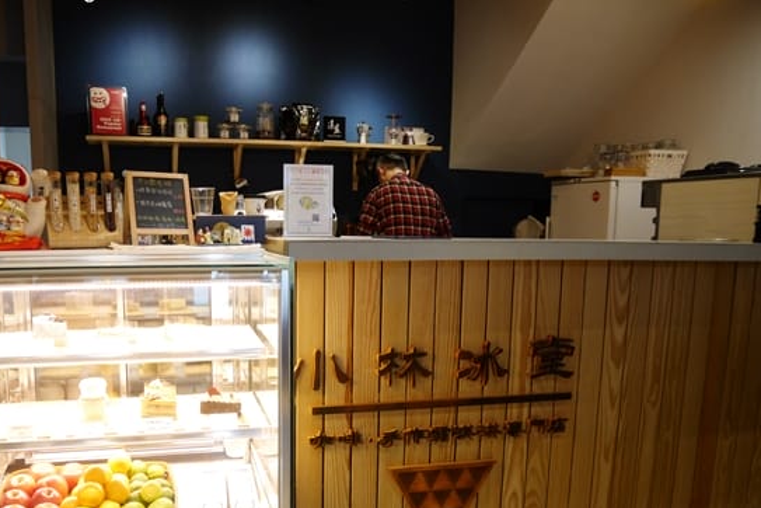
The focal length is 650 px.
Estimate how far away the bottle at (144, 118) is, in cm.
371.8
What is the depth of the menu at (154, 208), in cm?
195.0
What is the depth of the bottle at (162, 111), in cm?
373.2
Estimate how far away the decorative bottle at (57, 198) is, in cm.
187.0
